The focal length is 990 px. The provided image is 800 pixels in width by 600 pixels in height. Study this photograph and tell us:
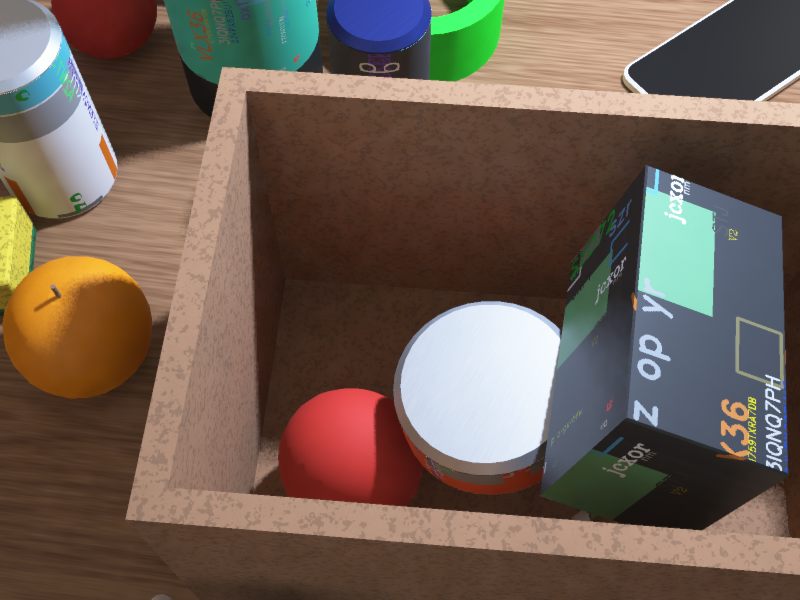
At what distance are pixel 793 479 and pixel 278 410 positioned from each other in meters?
0.270

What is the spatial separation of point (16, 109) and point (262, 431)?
208mm

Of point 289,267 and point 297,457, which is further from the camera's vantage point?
point 289,267

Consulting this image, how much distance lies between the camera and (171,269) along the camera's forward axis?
0.578 m

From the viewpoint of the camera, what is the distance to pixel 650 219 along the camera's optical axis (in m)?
0.391

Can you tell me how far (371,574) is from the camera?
38.2 cm

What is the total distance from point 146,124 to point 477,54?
0.216m

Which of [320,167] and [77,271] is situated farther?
[77,271]

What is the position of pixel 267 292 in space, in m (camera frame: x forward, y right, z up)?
(0.513, -0.069, 0.004)

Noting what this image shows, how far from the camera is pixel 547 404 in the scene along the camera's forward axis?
42.9 cm

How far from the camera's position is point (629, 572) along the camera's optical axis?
345 millimetres

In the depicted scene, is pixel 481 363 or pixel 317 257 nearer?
pixel 481 363

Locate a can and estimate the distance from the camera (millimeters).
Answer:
[480,395], 435 millimeters

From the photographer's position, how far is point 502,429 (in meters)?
0.426

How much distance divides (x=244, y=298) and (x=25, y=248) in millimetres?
184

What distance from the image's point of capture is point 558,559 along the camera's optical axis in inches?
13.26

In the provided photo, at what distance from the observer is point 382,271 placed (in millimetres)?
554

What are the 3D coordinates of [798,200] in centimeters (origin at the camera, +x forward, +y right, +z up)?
(46.1, 18.6, 4.7)
